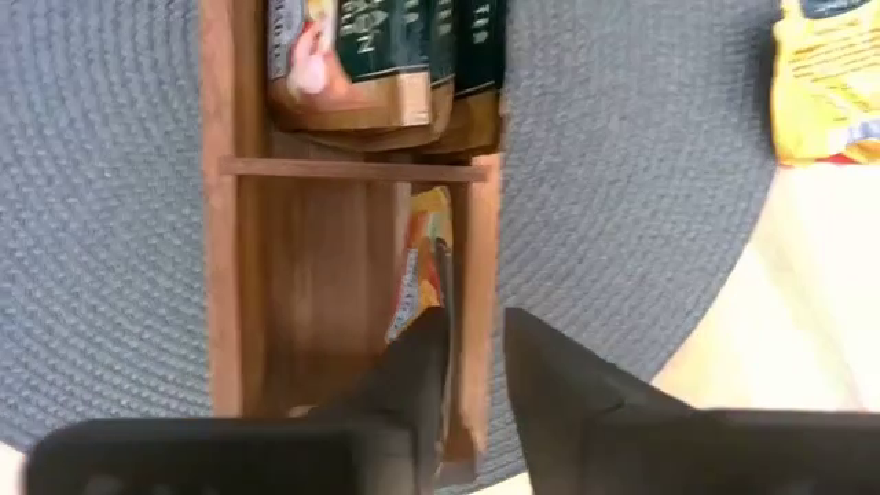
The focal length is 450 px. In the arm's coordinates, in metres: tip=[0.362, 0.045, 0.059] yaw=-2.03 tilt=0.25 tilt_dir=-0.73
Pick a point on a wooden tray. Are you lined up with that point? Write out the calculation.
Wooden tray: pixel (304, 200)
Spot straight below the gripper: (469, 308)
Error right in the picture ~ -0.054 m
Error up in the picture ~ 0.030 m
Picture right, in the arm's axes = (cos(yaw), sin(yaw)) = (cos(-2.03), sin(-2.03)) = (-0.443, -0.896)
Picture up, in the arm's axes = (-sin(yaw), cos(yaw)) = (0.896, -0.443)
Move = error right * picture right + error up * picture up = -0.054 * (-0.443, -0.896) + 0.030 * (0.896, -0.443) = (0.051, 0.035) m
New position = tip + move = (0.362, 0.045) + (0.051, 0.035) = (0.413, 0.080) m
Distance to move = sqrt(0.051**2 + 0.035**2) = 0.062 m
Lined up (within 0.02 m)? 0.062 >= 0.02, so no
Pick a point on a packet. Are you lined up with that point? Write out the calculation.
Packet: pixel (827, 80)
Spot straight below the gripper: (469, 308)
Error right in the picture ~ 0.144 m
Error up in the picture ~ 0.078 m
Picture right, in the arm's axes = (cos(yaw), sin(yaw)) = (cos(-2.03), sin(-2.03)) = (-0.443, -0.896)
Picture up, in the arm's axes = (-sin(yaw), cos(yaw)) = (0.896, -0.443)
Move = error right * picture right + error up * picture up = 0.144 * (-0.443, -0.896) + 0.078 * (0.896, -0.443) = (0.006, -0.164) m
New position = tip + move = (0.362, 0.045) + (0.006, -0.164) = (0.368, -0.119) m
Distance to move = sqrt(0.006**2 + (-0.164)**2) = 0.164 m
Lined up (within 0.02 m)? 0.164 >= 0.02, so no
